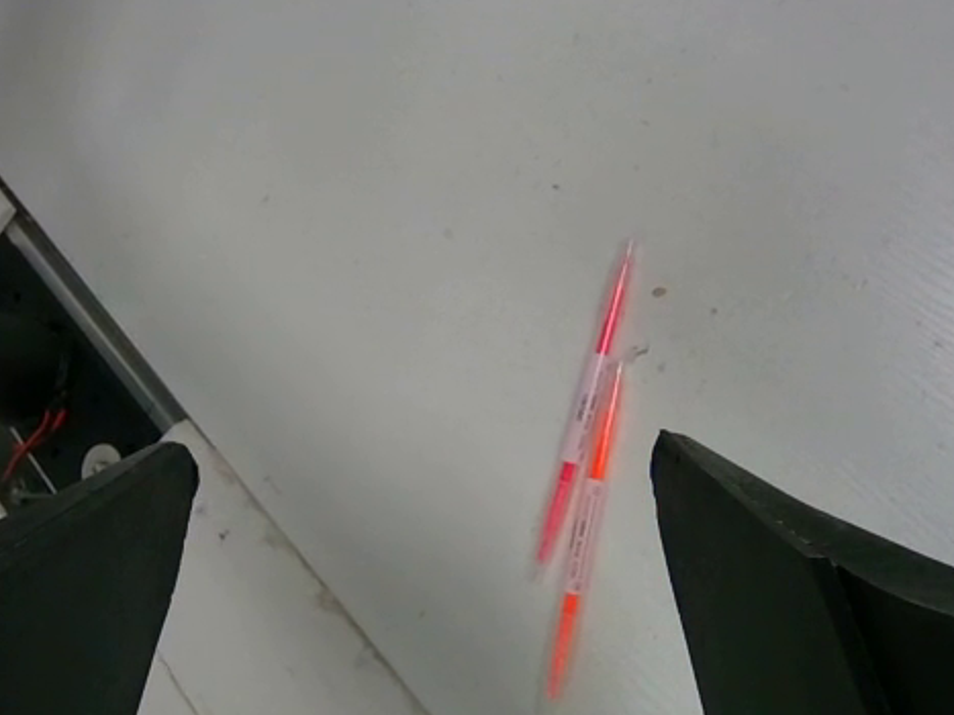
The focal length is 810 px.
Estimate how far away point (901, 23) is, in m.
0.326
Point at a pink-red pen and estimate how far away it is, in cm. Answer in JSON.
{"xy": [579, 423], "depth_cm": 35.0}
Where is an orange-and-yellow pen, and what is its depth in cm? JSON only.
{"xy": [597, 474], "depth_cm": 34.3}
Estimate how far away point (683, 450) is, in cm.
13.3
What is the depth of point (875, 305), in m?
0.312
